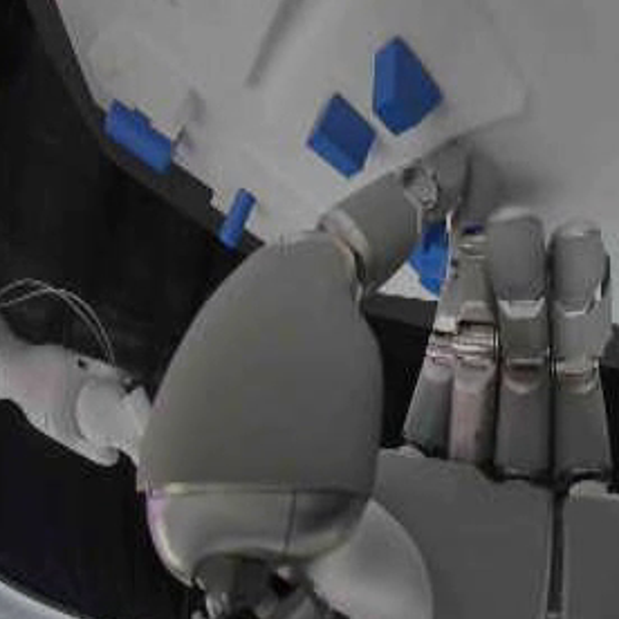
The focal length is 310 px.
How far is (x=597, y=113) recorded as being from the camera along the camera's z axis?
5.1cm

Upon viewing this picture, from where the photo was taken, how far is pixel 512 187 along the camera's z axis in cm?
10.1

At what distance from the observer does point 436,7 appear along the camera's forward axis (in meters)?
0.055

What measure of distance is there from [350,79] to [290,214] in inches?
5.79

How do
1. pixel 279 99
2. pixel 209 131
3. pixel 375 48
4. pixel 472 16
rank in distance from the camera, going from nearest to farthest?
pixel 472 16, pixel 375 48, pixel 279 99, pixel 209 131

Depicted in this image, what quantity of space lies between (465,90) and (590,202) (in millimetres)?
67

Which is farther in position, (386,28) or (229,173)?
(229,173)

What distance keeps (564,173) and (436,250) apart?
0.285 ft

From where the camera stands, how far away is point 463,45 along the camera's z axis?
6.0cm

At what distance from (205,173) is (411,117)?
274 millimetres

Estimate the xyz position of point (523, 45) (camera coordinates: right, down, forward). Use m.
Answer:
(0.054, -0.057, 0.053)

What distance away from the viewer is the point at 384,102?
0.072m

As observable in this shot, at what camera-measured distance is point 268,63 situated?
4.64 inches

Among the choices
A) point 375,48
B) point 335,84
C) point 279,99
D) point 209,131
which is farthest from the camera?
point 209,131

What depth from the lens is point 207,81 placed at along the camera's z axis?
152 millimetres

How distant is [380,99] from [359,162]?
35 millimetres

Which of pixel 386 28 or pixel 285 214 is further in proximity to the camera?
pixel 285 214

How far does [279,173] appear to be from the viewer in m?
0.210

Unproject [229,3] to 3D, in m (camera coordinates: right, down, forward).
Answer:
(-0.034, -0.085, 0.086)

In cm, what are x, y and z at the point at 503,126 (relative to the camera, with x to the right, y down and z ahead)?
(6.4, -5.1, 8.0)

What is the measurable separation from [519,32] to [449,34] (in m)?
0.020

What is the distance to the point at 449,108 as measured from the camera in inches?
3.16
